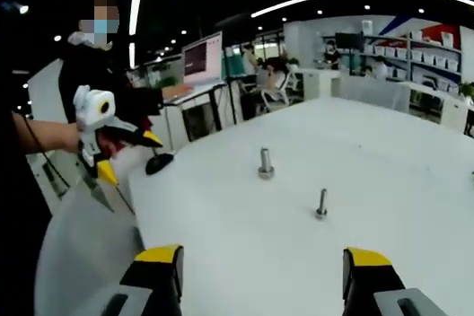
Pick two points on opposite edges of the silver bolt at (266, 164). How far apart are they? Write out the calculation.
Physical size ~ 6.8 cm
Edge pixels: (266, 148), (266, 179)
Apparent size = 179 - 148 = 31 px
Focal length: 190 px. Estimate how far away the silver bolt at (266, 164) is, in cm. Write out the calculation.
Distance from the camera = focal length * physical size / apparent size = 190 * 6.8 / 31 = 41.7 cm
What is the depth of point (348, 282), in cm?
7.0
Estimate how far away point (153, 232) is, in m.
0.311
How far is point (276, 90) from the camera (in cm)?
226.3
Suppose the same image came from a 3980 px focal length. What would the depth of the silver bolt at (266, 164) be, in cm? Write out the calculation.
Distance from the camera = focal length * physical size / apparent size = 3980 * 6.8 / 31 = 873.0 cm
